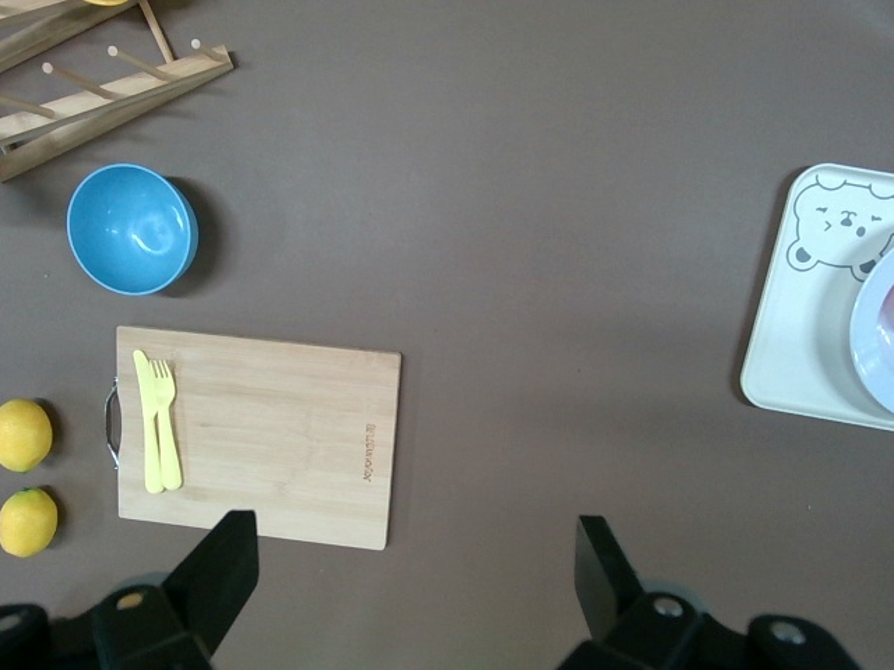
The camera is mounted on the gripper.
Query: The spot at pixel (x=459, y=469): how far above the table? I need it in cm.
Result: Its height is 0 cm.
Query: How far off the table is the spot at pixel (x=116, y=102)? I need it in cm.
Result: Its height is 4 cm.
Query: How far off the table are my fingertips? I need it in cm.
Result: The tips are 45 cm up.
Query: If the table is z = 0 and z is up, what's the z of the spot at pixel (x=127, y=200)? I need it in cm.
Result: It's 3 cm up.
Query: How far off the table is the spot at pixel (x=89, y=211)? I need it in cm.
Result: It's 4 cm up.
